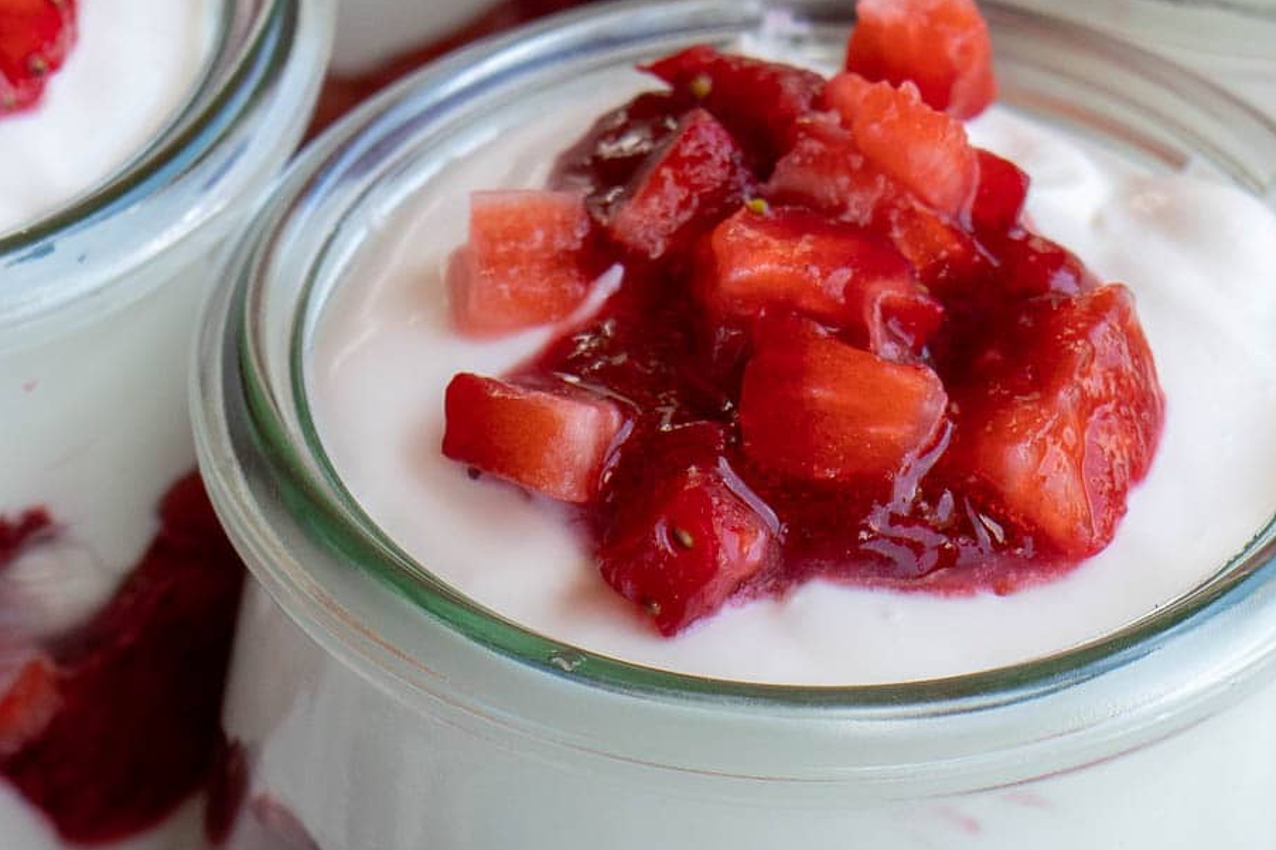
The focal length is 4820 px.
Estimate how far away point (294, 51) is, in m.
0.30
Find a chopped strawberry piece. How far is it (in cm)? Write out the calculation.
Pixel: (1064, 420)
Edge pixels: (1033, 532), (1099, 286)
Size in the image = sqrt((1099 - 1033)^2 + (532 - 286)^2) = 255 px
True size: about 1.4 cm
Distance from the camera = focal length * true size / size in the image = 4820 * 1.4 / 255 = 26.5 cm
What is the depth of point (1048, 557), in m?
0.27
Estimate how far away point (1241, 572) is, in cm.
26.5
